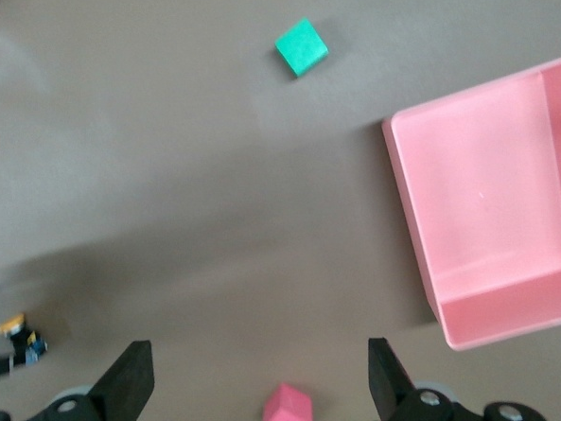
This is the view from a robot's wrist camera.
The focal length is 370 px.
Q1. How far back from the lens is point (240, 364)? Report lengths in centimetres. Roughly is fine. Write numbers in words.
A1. Sixty-two centimetres

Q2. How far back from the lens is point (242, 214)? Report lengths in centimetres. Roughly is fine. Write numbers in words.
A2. Fifty-six centimetres

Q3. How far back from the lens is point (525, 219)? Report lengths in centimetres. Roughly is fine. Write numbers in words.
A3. Fifty-three centimetres

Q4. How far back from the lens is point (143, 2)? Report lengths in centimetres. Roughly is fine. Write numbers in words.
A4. Forty-nine centimetres

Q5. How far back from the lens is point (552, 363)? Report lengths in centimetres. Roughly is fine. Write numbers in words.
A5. Fifty-nine centimetres

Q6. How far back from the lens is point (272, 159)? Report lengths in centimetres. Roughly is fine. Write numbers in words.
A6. Fifty-three centimetres

